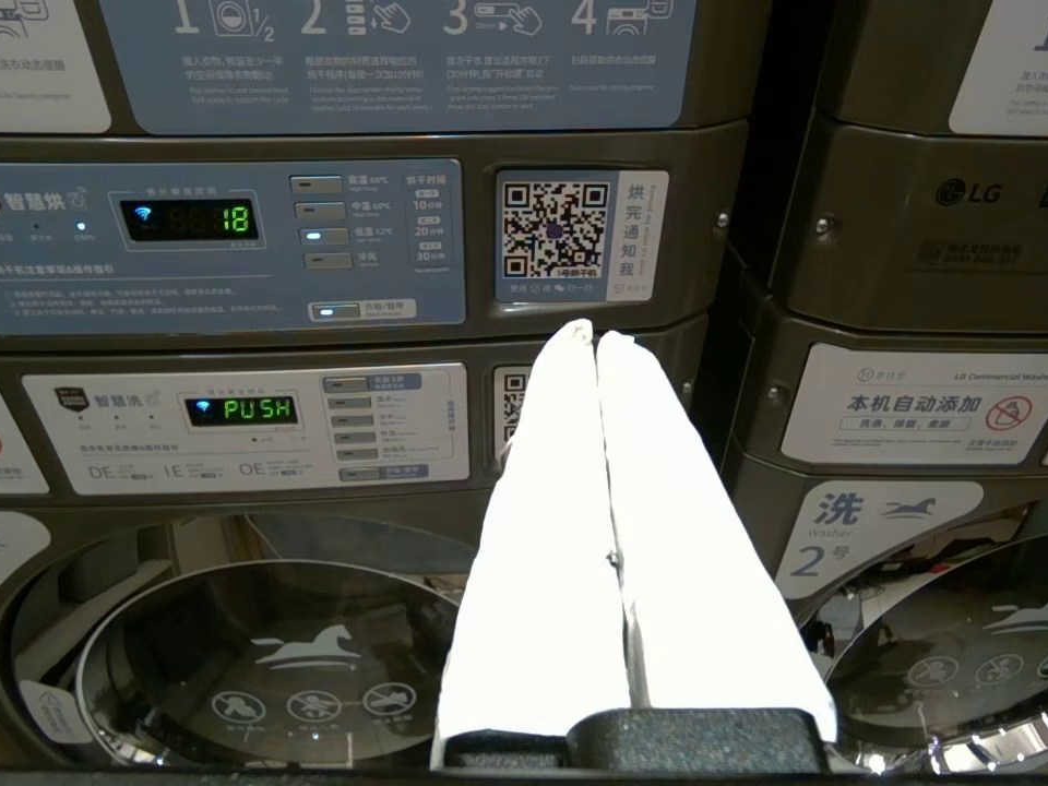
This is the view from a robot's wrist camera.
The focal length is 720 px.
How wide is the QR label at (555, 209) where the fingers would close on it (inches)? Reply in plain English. About 2.4 inches across.
